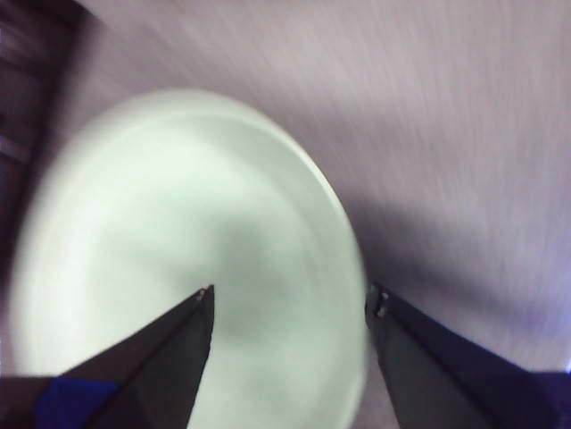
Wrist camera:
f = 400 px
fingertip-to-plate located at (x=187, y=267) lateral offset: 5.6 centimeters to the left
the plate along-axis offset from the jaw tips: 8.0 centimeters
